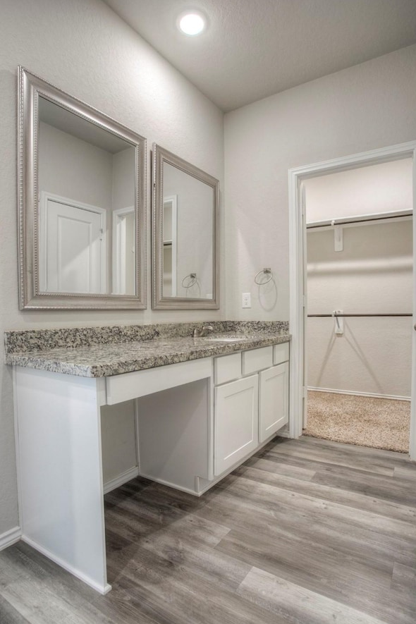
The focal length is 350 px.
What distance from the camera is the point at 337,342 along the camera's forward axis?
4032 millimetres

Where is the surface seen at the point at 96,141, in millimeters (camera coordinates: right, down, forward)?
(-585, -892, 1851)

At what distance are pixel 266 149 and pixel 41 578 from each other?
9.55ft

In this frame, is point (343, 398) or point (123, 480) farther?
point (343, 398)

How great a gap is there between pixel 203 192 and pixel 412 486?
7.75ft

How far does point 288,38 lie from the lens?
7.13 feet

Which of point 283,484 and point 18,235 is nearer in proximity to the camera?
point 18,235

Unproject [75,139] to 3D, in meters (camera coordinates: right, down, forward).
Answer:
(-0.65, -0.85, 1.74)

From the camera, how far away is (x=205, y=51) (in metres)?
2.27

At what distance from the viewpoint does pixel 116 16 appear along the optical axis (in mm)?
1982

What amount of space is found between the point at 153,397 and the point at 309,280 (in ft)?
9.37

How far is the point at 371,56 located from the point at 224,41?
98 centimetres

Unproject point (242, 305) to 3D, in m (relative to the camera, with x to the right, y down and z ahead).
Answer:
(0.29, -0.05, 2.88)

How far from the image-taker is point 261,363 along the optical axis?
7.23 ft

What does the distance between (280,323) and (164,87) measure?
71.2 inches

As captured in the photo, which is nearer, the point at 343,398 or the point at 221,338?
the point at 221,338

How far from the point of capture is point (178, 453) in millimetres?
1880

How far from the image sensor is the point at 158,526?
156 cm

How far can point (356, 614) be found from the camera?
109cm

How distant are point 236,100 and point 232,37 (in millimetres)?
658

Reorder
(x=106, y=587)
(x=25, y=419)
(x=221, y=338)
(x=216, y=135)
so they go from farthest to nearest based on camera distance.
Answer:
(x=216, y=135) → (x=221, y=338) → (x=25, y=419) → (x=106, y=587)

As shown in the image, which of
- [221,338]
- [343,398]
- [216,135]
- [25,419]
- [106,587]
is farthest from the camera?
[343,398]

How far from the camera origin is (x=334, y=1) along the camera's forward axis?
75.6 inches
